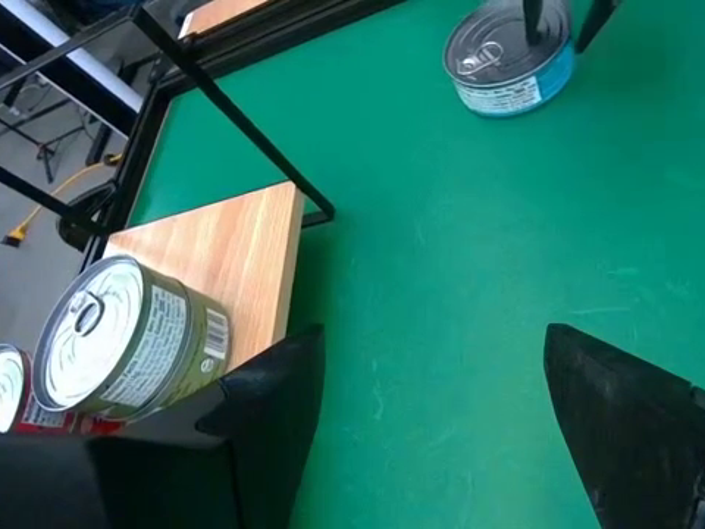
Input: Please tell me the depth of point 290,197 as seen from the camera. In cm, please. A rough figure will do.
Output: 32
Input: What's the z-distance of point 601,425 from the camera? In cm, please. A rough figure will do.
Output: 8
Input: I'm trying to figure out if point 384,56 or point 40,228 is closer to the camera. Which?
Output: point 384,56
